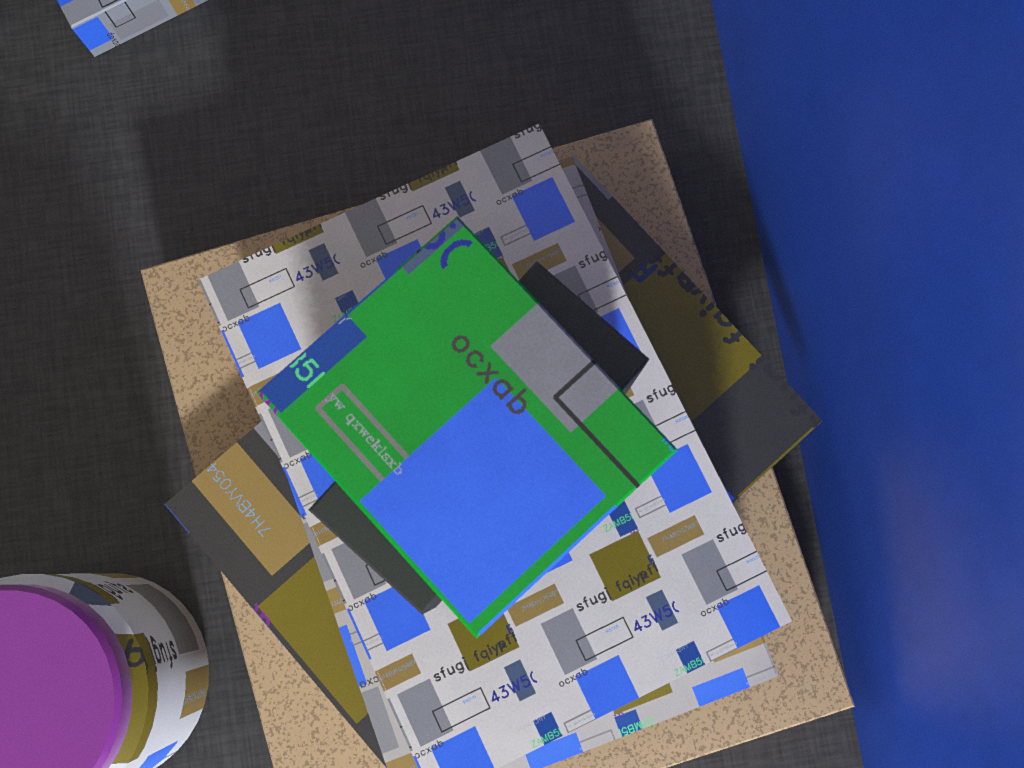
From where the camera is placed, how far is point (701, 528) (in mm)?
397

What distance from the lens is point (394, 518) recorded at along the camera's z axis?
0.993 ft

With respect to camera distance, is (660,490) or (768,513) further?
(768,513)

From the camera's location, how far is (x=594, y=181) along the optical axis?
1.578 ft

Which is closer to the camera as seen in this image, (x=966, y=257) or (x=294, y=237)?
(x=966, y=257)

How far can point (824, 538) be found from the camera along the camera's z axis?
1.664 ft

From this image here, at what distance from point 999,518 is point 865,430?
0.105 metres

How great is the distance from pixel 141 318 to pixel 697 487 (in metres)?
0.275

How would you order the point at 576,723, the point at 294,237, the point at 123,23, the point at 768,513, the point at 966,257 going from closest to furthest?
1. the point at 966,257
2. the point at 576,723
3. the point at 294,237
4. the point at 768,513
5. the point at 123,23

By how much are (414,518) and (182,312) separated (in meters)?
0.225

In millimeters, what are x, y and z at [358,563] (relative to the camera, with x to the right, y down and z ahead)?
(-52, 61, 395)

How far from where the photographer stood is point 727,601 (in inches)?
15.50

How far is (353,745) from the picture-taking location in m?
0.460

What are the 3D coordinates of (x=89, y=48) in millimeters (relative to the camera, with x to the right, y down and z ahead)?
(-196, -156, 542)

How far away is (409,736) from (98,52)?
0.355 metres

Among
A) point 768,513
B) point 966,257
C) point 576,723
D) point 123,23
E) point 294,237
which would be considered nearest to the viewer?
point 966,257

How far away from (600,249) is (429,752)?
0.594 ft

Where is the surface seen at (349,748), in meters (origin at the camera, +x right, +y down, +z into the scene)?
(-0.064, 0.144, 0.460)

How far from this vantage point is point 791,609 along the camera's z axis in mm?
469

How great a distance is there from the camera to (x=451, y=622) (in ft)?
1.287

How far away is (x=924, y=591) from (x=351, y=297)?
22.1cm

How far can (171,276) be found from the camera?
489 mm
